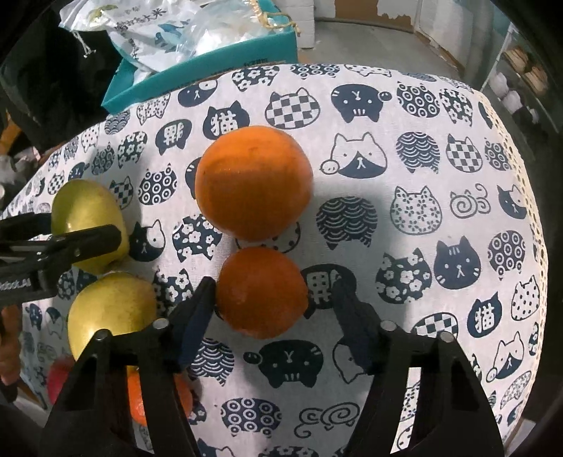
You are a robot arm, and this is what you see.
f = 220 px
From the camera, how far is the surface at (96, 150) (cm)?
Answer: 17.6 centimetres
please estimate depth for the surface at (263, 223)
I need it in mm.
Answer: 103 millimetres
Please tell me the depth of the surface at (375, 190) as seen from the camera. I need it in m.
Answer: 0.135 metres
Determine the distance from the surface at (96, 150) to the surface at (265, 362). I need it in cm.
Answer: 26.7 centimetres
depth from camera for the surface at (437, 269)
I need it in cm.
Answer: 11.1 centimetres
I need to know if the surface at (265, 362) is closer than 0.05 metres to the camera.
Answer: no
